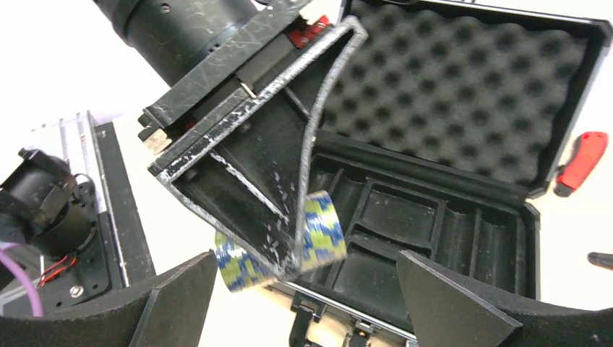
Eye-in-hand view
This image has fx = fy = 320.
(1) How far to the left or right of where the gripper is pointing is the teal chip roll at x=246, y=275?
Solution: Left: 32 millimetres
